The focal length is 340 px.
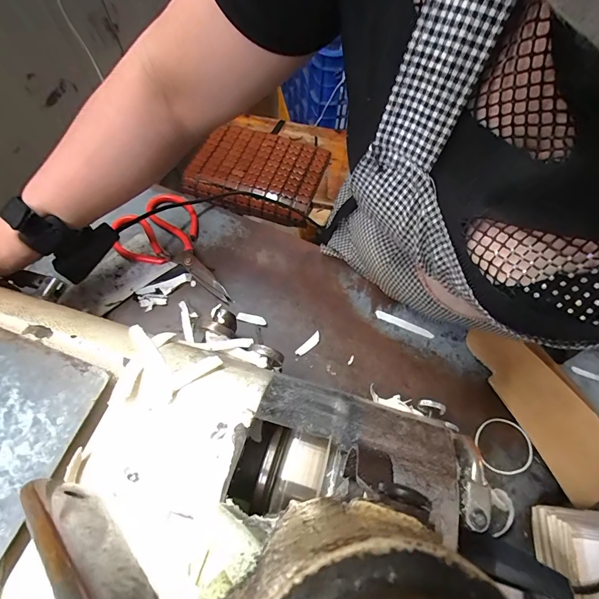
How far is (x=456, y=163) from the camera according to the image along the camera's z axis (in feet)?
0.643

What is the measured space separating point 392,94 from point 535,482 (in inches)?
14.11

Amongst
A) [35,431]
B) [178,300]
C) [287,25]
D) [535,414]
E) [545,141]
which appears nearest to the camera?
[545,141]

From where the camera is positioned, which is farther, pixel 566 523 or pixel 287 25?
pixel 566 523

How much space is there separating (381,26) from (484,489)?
0.275 metres

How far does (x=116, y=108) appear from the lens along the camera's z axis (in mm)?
275

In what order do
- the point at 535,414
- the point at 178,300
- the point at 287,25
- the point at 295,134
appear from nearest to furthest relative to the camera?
the point at 287,25
the point at 535,414
the point at 178,300
the point at 295,134

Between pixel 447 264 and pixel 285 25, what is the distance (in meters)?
0.187

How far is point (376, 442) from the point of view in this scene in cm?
21.4

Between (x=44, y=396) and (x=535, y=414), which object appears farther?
(x=535, y=414)

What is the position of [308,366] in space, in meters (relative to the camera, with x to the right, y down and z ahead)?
(0.010, 0.073, 0.375)

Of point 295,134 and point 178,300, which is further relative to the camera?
point 295,134

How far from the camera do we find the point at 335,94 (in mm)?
777

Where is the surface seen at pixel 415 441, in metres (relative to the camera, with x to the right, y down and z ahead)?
(0.074, 0.091, 0.220)

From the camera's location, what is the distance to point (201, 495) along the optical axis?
0.195 meters

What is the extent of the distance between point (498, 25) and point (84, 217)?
1.114 feet

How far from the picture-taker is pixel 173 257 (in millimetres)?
422

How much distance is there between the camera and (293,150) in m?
0.767

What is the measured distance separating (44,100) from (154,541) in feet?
2.199

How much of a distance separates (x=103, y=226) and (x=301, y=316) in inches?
9.41

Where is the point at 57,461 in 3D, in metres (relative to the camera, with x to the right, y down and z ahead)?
(-0.135, 0.091, 0.192)

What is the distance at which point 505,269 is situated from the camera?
195 mm

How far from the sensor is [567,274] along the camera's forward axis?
0.173 metres
